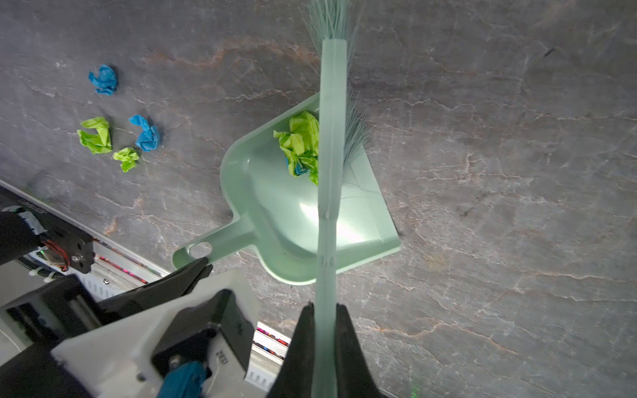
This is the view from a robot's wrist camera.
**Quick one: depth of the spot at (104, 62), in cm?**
Roughly 22.1 cm.

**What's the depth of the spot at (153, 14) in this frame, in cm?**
Roughly 19.4 cm.

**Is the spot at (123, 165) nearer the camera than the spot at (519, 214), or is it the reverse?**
The spot at (519, 214).

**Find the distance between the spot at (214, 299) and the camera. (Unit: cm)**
Roughly 10.6 cm.

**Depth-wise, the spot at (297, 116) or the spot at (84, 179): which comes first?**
The spot at (297, 116).

